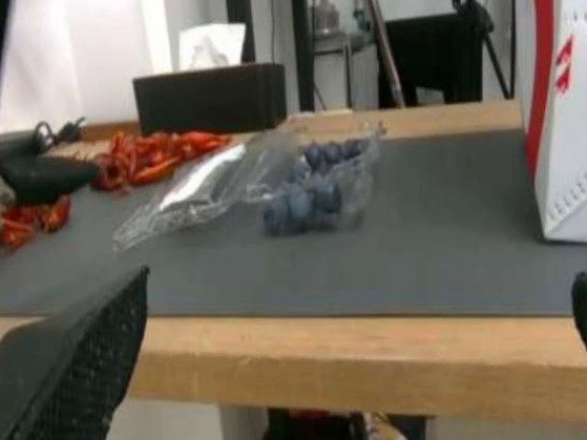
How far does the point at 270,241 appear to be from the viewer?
36.6cm

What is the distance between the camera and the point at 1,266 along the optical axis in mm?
395

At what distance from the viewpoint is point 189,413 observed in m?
1.136

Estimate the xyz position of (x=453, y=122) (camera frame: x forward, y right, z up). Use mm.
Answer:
(683, 214, 98)

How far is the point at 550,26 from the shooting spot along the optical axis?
0.961ft

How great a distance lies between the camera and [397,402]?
22.0cm

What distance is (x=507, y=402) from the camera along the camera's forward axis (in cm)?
20.5

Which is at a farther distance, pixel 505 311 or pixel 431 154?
pixel 431 154

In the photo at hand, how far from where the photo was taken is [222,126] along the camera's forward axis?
32.40 inches

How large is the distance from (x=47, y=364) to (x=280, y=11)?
1356mm

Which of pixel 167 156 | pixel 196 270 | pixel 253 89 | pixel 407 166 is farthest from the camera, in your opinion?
pixel 253 89

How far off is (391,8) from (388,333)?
2.656m

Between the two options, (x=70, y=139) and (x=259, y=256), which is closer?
(x=259, y=256)

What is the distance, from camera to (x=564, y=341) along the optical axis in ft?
0.690

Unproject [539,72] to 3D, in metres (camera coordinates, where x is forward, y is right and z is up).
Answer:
(0.322, 0.157, 0.070)

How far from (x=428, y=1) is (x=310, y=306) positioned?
2.632 m

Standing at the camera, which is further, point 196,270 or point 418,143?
point 418,143

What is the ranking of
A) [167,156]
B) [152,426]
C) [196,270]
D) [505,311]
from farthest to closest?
[152,426]
[167,156]
[196,270]
[505,311]

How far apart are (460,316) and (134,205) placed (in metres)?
0.358

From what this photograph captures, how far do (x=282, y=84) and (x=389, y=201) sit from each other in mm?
488

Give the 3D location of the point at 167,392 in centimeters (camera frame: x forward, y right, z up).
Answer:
(25.6, -6.3, -6.5)

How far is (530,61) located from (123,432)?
112.2 cm

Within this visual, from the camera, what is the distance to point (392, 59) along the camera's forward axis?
2.603 meters
